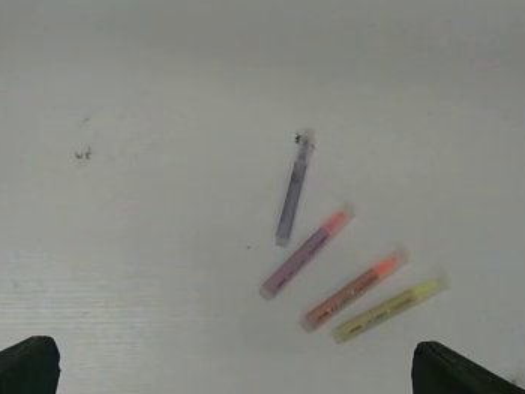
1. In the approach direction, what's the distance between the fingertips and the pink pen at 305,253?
approximately 10.1 inches
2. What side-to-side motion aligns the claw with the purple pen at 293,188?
1.5 inches right
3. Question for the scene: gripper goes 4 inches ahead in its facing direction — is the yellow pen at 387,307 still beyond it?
yes
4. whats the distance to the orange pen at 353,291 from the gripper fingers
approximately 13.9 inches
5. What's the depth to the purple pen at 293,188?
approximately 20.6 inches
